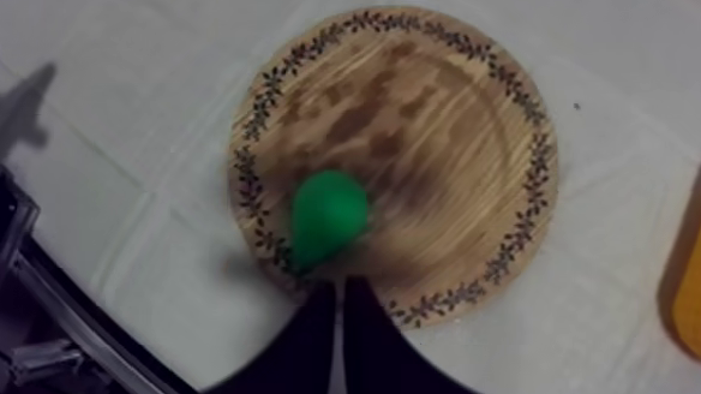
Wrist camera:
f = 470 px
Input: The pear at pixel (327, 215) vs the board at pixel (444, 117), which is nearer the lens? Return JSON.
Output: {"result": "pear"}
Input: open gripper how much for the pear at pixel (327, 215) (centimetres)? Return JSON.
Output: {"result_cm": 7.3}
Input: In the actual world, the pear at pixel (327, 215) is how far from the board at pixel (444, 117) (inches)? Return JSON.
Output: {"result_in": 5.9}
